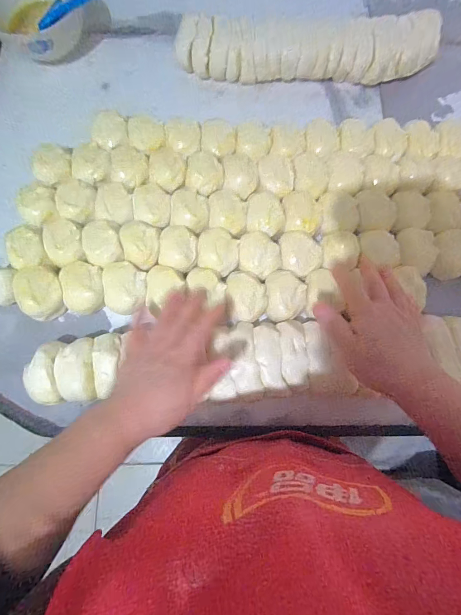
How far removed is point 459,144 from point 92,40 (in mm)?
566

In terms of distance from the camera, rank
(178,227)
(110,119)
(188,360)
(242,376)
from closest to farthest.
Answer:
1. (188,360)
2. (242,376)
3. (178,227)
4. (110,119)

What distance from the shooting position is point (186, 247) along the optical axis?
386mm

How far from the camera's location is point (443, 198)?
41.4cm

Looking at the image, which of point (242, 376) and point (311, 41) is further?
point (311, 41)

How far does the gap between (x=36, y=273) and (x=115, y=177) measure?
0.512 feet

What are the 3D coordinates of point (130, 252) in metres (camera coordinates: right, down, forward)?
(-0.122, -0.067, 0.387)

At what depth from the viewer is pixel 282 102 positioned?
479 millimetres

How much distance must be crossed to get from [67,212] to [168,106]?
0.764 feet

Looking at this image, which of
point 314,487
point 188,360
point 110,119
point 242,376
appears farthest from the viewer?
point 110,119

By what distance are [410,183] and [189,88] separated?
36.1 cm

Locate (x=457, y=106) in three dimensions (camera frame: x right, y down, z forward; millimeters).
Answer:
(355, -314, 496)

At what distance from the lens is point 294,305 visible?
37.3 centimetres

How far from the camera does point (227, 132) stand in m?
0.432

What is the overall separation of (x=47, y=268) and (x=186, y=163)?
0.221m

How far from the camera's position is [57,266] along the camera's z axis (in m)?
0.390

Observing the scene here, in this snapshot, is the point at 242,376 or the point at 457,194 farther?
the point at 457,194

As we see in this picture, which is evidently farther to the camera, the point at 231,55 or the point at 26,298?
the point at 231,55

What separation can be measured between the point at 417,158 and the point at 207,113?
0.301 metres

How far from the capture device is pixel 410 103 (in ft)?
1.628

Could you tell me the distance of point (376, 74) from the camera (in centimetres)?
47.7

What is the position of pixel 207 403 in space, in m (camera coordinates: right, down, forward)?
(-0.027, 0.109, 0.361)

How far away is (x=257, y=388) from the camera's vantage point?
35.2cm
